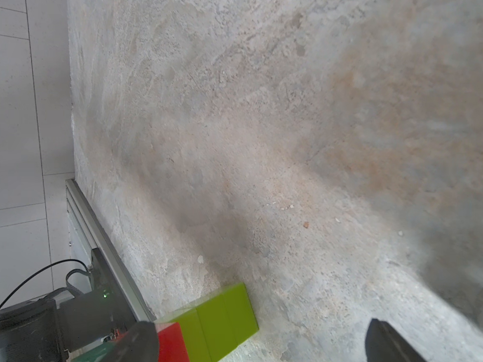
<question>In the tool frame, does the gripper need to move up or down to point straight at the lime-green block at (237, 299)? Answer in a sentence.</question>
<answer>It's down in the gripper's frame.</answer>
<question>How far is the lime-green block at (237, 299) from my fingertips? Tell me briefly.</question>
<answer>Close to 0.098 m.</answer>
